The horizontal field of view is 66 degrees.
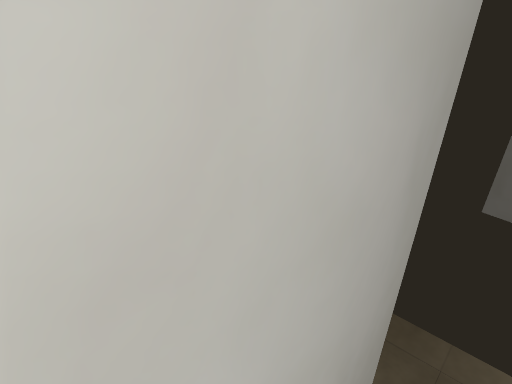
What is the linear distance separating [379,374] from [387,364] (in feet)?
0.261

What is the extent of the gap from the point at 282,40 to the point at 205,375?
7.49 inches

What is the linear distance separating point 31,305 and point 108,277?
27mm

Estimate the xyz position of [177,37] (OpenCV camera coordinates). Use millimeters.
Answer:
(-26, -52, 133)

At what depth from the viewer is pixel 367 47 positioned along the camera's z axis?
251mm

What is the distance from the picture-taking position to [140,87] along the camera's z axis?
129 mm

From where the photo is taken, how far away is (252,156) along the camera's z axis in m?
0.193

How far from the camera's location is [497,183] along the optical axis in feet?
9.937

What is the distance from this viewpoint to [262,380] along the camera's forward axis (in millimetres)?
314

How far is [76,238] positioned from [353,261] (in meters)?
0.315

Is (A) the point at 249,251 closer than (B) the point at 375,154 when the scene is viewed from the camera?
Yes

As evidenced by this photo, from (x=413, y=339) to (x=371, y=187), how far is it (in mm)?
2165

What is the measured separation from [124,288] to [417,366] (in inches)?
90.02

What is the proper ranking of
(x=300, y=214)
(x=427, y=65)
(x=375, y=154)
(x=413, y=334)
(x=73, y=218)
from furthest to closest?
(x=413, y=334)
(x=427, y=65)
(x=375, y=154)
(x=300, y=214)
(x=73, y=218)

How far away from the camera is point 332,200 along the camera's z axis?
296 millimetres

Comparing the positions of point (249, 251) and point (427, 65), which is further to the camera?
point (427, 65)

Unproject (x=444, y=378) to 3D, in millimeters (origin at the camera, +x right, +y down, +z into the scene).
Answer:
(956, 946, 2017)

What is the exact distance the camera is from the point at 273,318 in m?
0.287

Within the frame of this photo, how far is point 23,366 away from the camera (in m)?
0.132

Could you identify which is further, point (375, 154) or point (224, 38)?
point (375, 154)

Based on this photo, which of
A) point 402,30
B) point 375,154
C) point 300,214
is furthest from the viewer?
point 375,154

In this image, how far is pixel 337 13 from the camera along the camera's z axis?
0.208 metres

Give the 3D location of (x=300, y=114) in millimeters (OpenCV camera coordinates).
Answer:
(24, -42, 215)
